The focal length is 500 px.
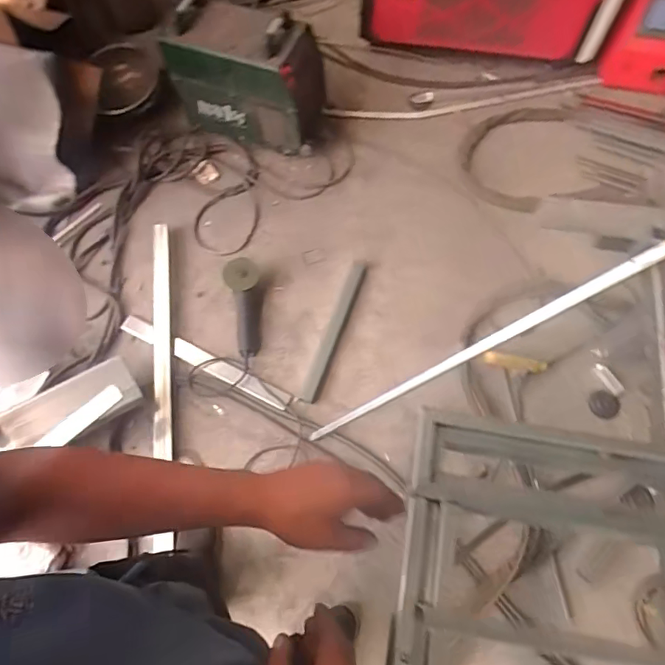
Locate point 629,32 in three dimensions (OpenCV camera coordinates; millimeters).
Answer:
(1128, -1136, 1911)

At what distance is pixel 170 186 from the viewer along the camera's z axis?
197.6 centimetres

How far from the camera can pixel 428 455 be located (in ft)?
2.20

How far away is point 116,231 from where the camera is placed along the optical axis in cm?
188.5

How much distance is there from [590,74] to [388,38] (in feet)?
2.72

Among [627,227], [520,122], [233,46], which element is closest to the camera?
[627,227]

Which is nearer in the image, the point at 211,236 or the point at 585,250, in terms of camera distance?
the point at 585,250

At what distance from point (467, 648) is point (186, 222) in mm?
1602

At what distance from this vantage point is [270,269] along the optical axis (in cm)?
172.0

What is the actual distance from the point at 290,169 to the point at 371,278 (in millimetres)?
573

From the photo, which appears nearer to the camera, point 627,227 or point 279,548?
point 627,227

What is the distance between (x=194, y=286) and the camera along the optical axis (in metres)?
1.75

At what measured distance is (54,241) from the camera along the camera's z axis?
6.380 ft

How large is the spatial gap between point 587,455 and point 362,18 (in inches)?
86.99

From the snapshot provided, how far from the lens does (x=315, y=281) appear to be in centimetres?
173.4

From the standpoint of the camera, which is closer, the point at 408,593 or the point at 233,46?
the point at 408,593

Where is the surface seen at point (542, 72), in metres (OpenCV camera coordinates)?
(0.848, -1.050, 2.037)

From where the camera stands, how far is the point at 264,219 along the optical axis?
183.7 cm

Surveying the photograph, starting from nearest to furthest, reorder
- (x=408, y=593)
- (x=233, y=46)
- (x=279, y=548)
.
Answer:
(x=408, y=593) < (x=279, y=548) < (x=233, y=46)

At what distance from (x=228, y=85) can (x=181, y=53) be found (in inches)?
9.31

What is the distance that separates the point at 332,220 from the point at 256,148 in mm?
456

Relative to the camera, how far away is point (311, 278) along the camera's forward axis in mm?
1739

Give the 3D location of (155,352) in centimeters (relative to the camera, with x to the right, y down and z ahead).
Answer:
(-59.8, 6.6, 169.9)
